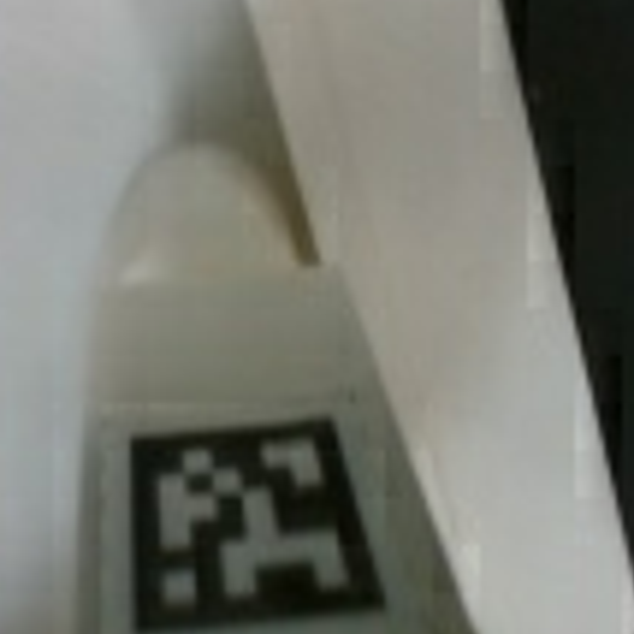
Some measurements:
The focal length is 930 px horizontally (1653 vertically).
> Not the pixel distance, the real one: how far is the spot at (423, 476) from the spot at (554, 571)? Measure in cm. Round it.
2 cm.
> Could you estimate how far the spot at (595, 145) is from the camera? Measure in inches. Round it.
6 in.
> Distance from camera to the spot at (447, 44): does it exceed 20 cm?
No.
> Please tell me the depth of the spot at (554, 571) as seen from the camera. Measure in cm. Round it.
14 cm.
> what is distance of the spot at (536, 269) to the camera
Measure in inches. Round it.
5 in.
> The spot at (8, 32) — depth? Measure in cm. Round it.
13 cm.
